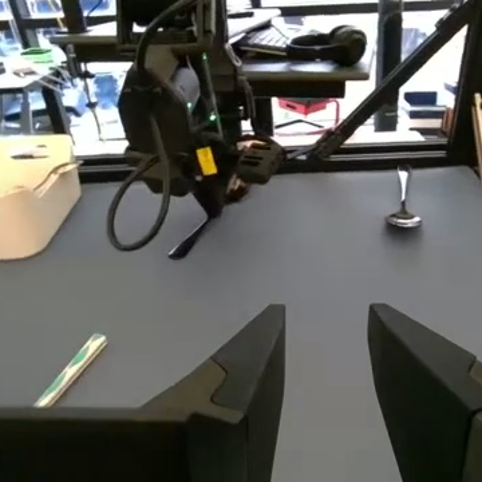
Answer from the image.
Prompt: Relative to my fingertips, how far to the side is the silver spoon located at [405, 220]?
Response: For the silver spoon located at [405, 220]: 0.129 metres to the right.

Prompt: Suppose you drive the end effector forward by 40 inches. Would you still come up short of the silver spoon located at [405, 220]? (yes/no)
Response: No

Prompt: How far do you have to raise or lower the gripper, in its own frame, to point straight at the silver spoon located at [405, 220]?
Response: The up/down move of the end effector in its own frame that lines it up with the silver spoon located at [405, 220] is 0.091 metres down.

